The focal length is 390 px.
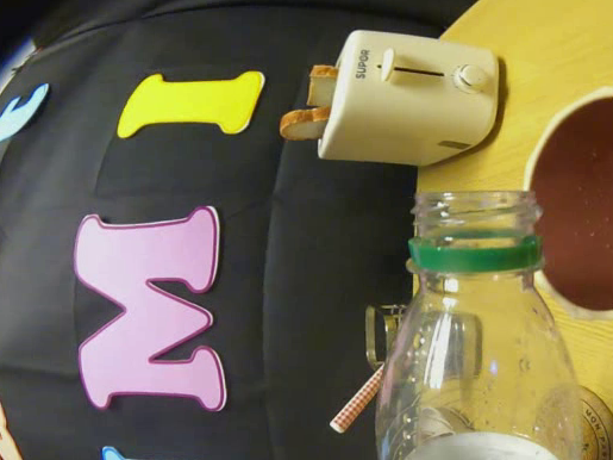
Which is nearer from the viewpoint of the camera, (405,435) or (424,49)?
(405,435)

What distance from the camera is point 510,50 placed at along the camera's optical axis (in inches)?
14.18

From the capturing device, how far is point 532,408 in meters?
0.067

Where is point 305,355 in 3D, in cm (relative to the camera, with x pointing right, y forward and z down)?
(-1.0, 59.3, 22.1)

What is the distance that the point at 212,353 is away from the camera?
0.602 meters

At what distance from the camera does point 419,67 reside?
0.319m

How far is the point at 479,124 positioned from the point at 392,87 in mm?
92

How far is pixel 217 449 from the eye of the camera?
22.37 inches

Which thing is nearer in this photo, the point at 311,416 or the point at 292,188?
the point at 311,416

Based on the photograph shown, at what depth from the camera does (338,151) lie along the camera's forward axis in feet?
1.422

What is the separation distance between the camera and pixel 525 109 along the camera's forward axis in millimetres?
315

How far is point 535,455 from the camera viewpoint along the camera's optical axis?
0.208 feet

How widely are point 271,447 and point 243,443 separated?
2.02 inches

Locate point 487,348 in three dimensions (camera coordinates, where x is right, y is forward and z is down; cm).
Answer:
(3.8, 7.4, 2.9)

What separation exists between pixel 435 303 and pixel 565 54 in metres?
0.316

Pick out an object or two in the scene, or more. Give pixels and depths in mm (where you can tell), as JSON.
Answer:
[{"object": "cream toaster", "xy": [407, 98], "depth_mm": 321}, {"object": "clear plastic bottle", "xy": [479, 398]}, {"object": "round coaster", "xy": [600, 431], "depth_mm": 147}, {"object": "small checked stick", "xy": [356, 402]}]

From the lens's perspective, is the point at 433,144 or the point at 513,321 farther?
the point at 433,144

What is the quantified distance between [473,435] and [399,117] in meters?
0.315
